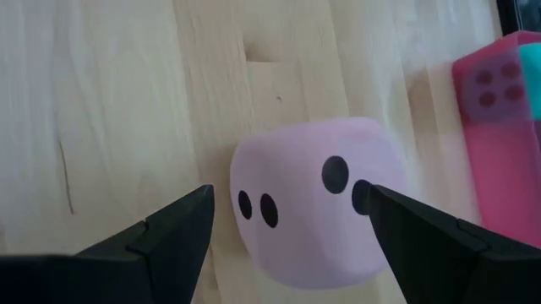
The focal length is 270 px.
In terms of depth, which comes first from the camera: pixel [184, 105] or pixel [418, 73]? -> Of the two, pixel [184, 105] and pixel [418, 73], the one nearest the camera is pixel [184, 105].
Distance of pixel [112, 171] from the lens, in mm? -> Seen from the camera, pixel [112, 171] lies at a depth of 139 mm.
How far would I have to move to get from pixel [184, 105] to pixel [500, 78] in a straight line, in mm? -> Pixel [500, 78] lies at a distance from pixel [184, 105] of about 348 mm.
Can you estimate how far pixel [90, 126] is from pixel [112, 171], in mm? -> The distance of pixel [112, 171] from pixel [90, 126] is about 25 mm.
Is pixel [94, 58] nearer to the point the photo was taken from than pixel [500, 78]? Write 1 for yes and 0 for no. -> 1
Pixel [262, 91] is how far from the camera, in mm? -> Looking through the camera, pixel [262, 91] is about 194 mm away.
At what distance from the camera does pixel [90, 126] appear, in mm? -> Judging by eye, pixel [90, 126] is 138 mm from the camera.
